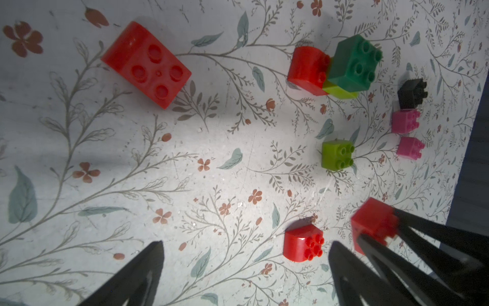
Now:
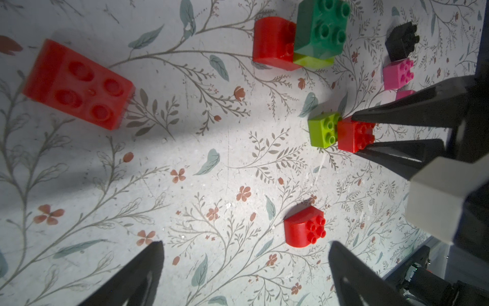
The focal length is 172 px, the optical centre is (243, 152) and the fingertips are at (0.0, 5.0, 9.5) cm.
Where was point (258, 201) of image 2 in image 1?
[266, 207]
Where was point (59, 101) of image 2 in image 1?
[132, 73]
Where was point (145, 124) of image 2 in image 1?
[188, 112]
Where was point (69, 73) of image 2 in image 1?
[146, 52]
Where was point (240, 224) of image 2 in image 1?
[246, 225]
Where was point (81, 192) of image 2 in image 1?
[119, 158]
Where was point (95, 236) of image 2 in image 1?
[119, 203]
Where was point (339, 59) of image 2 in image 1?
[358, 96]
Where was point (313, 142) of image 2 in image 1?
[323, 164]
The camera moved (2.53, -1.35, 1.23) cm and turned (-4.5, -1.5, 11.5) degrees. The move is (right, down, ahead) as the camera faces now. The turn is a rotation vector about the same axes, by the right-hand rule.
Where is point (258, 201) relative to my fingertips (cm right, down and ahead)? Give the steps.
Match in image 1: (266, 207)
Lens distortion: small
Corrected for the turn = (266, 207) rotated by (4.5, 1.5, -11.5) degrees = (279, 187)
Parallax in x = 279 - 258 = 21 px
Pixels from centre = 279 - 243 = 36 px
Depth = (focal length × move right - pixels from centre × move ahead) / parallax = (172 × 2.53 - 36 × 1.23) / 21 = (435.16 - 44.28) / 21 = 390.88 / 21 = 18.6 cm
Right of the camera ≈ 1.6 cm
Down from the camera ≈ 4.9 cm
From the fingertips = (right, down, depth) - fingertips = (1.6, 4.9, 18.6) - (0.0, 5.0, 9.5) = (1.6, -0.1, 9.1) cm
Between the fingers? no
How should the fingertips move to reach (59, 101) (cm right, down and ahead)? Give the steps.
Match in image 1: (132, 73)
Lens distortion: small
Corrected for the turn = (132, 73) rotated by (4.5, 1.5, -11.5) degrees = (120, 82)
Parallax in x = 120 - 59 = 61 px
Pixels from centre = 120 - 243 = -123 px
Depth = (focal length × move right - pixels from centre × move ahead) / parallax = (172 × 2.53 - (-123) × 1.23) / 61 = (435.16 - (-151.29)) / 61 = 586.45 / 61 = 9.6 cm
Right of the camera ≈ -10.4 cm
Down from the camera ≈ -2.7 cm
From the fingertips = (right, down, depth) - fingertips = (-10.4, -2.7, 9.6) - (0.0, 5.0, 9.5) = (-10.4, -7.7, 0.1) cm
Between the fingers? no
